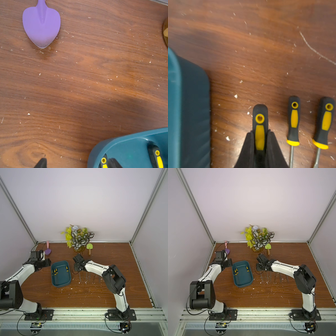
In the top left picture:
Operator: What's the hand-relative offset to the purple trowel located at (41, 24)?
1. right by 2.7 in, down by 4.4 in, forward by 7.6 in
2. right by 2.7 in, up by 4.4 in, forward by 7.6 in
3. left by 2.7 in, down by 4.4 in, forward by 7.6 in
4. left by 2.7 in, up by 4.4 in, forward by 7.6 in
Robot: 4
